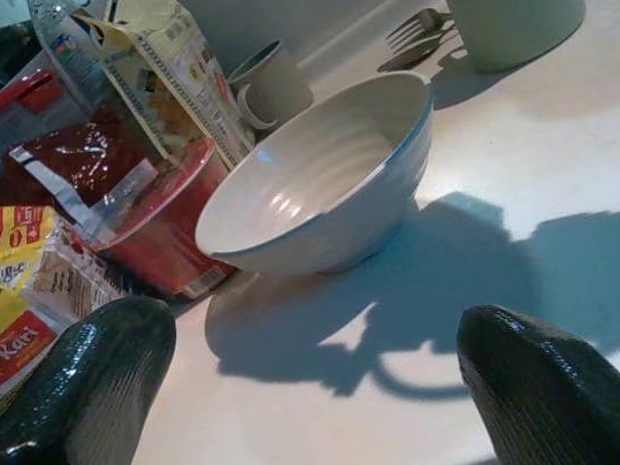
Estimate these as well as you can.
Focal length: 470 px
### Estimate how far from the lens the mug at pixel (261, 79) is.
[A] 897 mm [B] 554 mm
B

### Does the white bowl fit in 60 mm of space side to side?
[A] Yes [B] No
B

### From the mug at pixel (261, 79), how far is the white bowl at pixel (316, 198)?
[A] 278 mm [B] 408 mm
A

